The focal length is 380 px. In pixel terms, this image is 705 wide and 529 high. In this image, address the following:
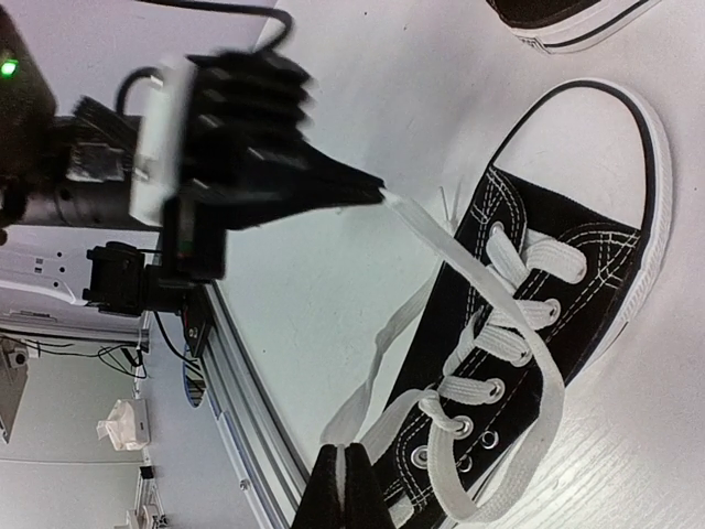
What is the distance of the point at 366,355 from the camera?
0.242 m

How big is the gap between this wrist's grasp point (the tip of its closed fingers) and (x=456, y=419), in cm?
4.4

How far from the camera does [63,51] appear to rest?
0.376 m

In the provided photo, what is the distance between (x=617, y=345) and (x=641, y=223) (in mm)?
56

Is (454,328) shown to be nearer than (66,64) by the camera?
Yes

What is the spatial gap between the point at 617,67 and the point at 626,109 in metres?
0.059

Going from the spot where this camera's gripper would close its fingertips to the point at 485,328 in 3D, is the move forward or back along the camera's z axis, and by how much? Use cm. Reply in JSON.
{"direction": "forward", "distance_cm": 2.8}

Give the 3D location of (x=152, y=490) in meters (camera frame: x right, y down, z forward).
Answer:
(-0.408, 0.478, 0.639)

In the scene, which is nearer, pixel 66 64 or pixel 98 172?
pixel 98 172

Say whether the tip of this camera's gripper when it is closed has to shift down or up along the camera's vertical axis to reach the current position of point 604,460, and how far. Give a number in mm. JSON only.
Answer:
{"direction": "down", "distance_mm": 31}

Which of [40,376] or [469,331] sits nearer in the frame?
[469,331]

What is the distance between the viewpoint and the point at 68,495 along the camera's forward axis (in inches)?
46.55

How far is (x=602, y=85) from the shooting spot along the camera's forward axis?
0.351 feet

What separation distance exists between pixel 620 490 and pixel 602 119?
0.149 metres

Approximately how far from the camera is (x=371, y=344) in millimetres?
239

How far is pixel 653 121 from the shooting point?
97 mm

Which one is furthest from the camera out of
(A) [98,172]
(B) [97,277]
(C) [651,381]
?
(B) [97,277]

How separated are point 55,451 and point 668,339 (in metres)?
1.943

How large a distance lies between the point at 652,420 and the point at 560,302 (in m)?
0.071

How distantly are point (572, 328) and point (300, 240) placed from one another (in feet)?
0.786

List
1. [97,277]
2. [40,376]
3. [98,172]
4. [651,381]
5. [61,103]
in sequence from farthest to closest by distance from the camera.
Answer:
1. [40,376]
2. [61,103]
3. [97,277]
4. [98,172]
5. [651,381]

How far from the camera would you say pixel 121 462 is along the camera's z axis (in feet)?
4.517

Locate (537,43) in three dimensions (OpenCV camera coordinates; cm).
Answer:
(9.8, -11.3, 15.3)

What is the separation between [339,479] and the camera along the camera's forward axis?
2.92 inches

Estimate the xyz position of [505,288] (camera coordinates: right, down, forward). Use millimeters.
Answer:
(55, 8, 122)

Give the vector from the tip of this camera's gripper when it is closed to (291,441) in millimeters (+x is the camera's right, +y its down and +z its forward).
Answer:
(-47, 97, 202)

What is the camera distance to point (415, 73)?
238 mm
